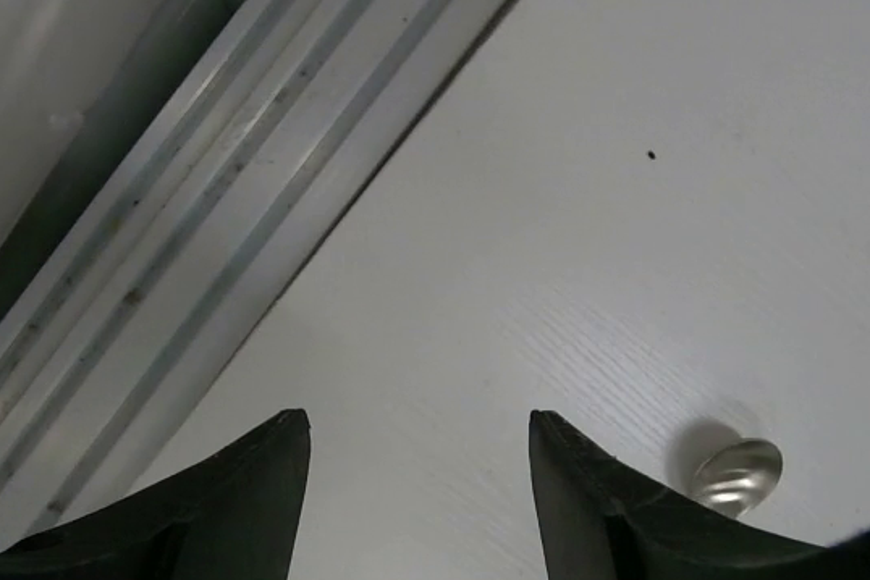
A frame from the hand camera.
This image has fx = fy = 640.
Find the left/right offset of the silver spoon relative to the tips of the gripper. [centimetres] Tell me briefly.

Looks like 14.8 cm right.

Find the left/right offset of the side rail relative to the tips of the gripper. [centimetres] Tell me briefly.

Looks like 11.5 cm left.

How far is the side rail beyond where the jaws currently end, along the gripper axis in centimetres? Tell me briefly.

16.1 cm in the pointing direction.

